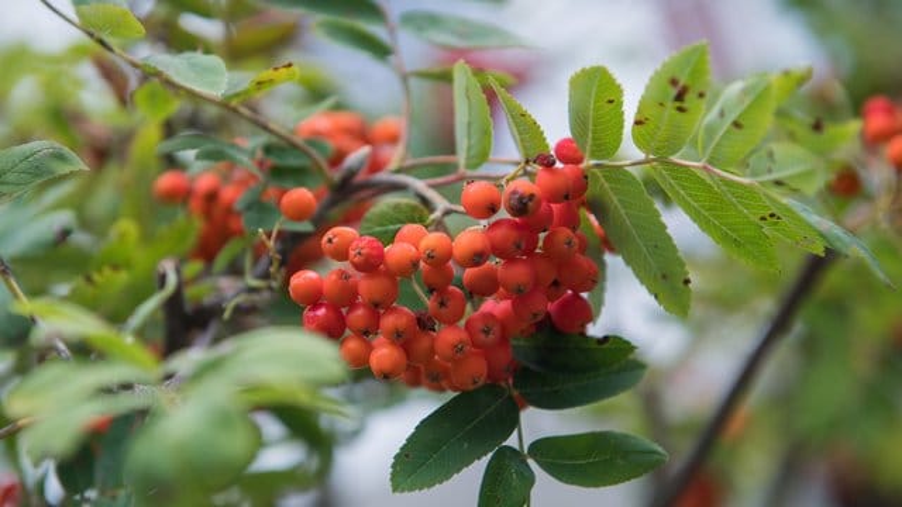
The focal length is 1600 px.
Query: Check the photo: how much farther is the surface at <38, 282> than the thin stem at <670, 161> in mm? Leave out the unit.
Result: 110
Query: What is the distance between the camera and the green leaflet at <640, 237> in mm? Leave out the unit.
Result: 399
Query: Verify: the twig at <174, 307> has smaller depth from the camera than the surface at <292, 379>. True or false?
Result: False
Query: Quick one: depth of the surface at <54, 233> in mm? Leave out the unit.
Result: 457
Query: What is the Euclidean distance between the twig at <174, 307> and the green leaflet at <640, 237> in mm? Leave out the unit.
Result: 138
Query: what depth is the surface at <488, 331> at
(Unit: mm) Leave out the unit.
Result: 381
Query: Estimate the distance that separates the surface at <488, 331> and the thin stem at <670, 161>. (Unit: mm) Leave out the unit.
Result: 64
Query: What's the straight distance from the surface at <292, 379> over to the surface at <38, 282> in mm? Leave out the unit.
Result: 244
